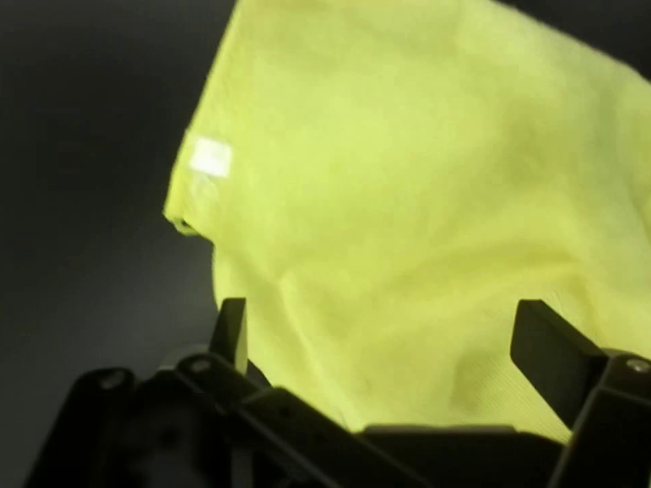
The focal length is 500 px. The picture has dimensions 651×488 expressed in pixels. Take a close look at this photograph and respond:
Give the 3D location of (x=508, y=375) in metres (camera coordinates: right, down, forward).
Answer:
(0.070, 0.050, 0.196)

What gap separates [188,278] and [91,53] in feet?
0.408

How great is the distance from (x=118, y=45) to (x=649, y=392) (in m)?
0.247

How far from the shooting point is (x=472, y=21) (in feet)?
0.622

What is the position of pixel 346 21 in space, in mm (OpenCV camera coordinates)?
(8, -89, 200)

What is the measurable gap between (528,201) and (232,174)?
122 millimetres

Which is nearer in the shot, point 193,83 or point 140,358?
point 193,83

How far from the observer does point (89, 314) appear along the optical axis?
28.0 cm

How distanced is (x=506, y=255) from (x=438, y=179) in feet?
0.134

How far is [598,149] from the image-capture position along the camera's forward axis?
0.625 ft

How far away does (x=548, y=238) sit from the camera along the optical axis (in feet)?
0.654

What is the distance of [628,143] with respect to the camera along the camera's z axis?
0.194m

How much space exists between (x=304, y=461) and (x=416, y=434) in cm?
2.7

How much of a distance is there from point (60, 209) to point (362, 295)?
17.4 centimetres

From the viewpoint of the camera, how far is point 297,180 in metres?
0.215

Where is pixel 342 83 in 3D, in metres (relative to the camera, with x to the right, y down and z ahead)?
(0.007, -0.066, 0.206)

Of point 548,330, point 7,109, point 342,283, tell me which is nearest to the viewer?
point 548,330

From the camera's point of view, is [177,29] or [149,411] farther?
[177,29]

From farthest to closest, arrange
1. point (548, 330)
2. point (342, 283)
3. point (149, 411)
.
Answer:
point (342, 283) > point (548, 330) > point (149, 411)

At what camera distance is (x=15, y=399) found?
301 millimetres

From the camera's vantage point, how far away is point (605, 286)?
0.191 m

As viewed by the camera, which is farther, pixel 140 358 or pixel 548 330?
pixel 140 358

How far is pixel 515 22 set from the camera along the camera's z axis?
185mm
